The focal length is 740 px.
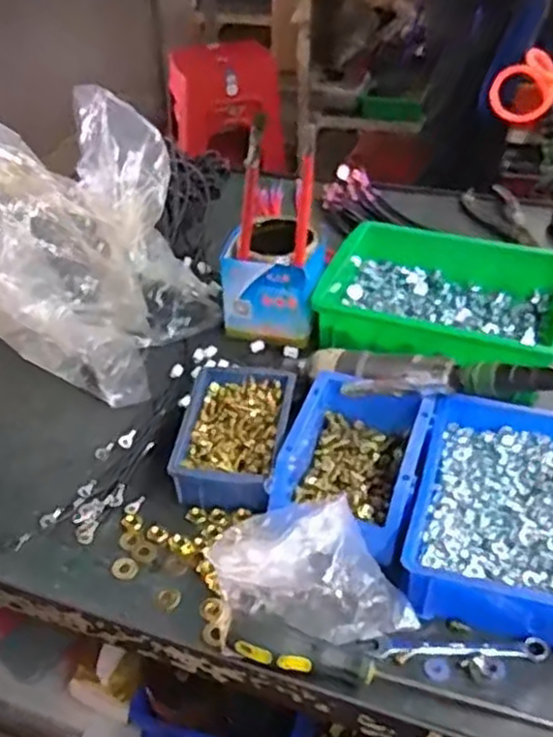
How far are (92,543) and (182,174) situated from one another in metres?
0.551

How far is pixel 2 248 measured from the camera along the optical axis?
0.588 m

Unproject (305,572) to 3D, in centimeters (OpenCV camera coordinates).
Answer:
(2.1, 15.2, 53.5)

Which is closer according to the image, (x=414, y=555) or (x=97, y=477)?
(x=414, y=555)

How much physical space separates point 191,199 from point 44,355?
0.338 meters

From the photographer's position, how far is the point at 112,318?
31.16 inches

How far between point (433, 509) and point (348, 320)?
0.243 meters

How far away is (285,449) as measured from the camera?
0.605 m

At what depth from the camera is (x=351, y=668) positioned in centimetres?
50.7

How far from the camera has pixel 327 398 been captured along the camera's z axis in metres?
0.669

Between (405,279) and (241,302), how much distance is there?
0.648 ft

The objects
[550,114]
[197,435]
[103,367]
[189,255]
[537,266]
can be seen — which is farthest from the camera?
[550,114]

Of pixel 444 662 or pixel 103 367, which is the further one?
pixel 103 367

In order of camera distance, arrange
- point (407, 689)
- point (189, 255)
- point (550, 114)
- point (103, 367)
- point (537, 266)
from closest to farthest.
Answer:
1. point (407, 689)
2. point (103, 367)
3. point (537, 266)
4. point (189, 255)
5. point (550, 114)

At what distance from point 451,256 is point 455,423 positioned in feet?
0.885

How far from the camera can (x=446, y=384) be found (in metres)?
0.649

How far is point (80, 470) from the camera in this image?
2.201 ft

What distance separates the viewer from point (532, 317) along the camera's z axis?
81.9 centimetres

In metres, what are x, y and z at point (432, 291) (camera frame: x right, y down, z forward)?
(0.172, -0.082, 0.857)

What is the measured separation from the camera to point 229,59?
7.703 feet

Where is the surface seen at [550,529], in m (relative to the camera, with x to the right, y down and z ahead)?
(0.214, 0.129, 0.591)

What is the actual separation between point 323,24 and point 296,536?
2001mm

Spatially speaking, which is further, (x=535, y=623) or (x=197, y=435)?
(x=197, y=435)
